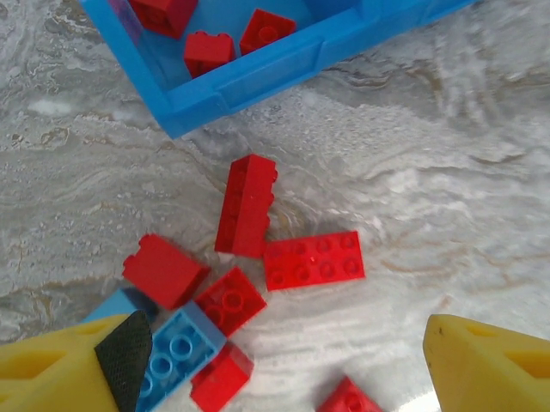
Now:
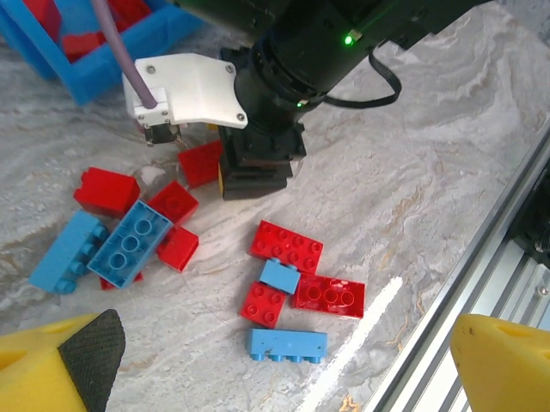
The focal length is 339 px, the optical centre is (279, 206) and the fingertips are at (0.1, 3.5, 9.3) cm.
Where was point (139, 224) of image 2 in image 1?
[176, 342]
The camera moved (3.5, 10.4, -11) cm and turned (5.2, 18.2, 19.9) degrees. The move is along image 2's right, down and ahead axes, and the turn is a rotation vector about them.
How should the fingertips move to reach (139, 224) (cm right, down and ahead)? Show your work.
In image 1: (176, 342)
Lens distortion: small
With the camera's turn undone = (176, 342) rotated by (-5.2, -18.2, -19.9) degrees = (108, 455)
Parallax in y = 455 - 224 = 231 px
Pixels from centre = 455 - 206 = 249 px
Depth = (focal length × move down - pixels from centre × move ahead) / parallax = (339 × 10.4 - 249 × (-11)) / 231 = (3525.6 - (-2739)) / 231 = 6264.6 / 231 = 27.1 cm
Right of the camera = (x - centre x) × depth / focal length = (139 - 279) × 27.1 / 339 = -11.2 cm
Down from the camera = (y - centre y) × depth / focal length = (224 - 206) × 27.1 / 339 = 1.4 cm
Offset = (right, down, depth) - fingertips = (-11.2, 1.4, 27.1) - (0.1, 3.5, 9.3) = (-11.3, -2.1, 17.8) cm
Between the fingers? no
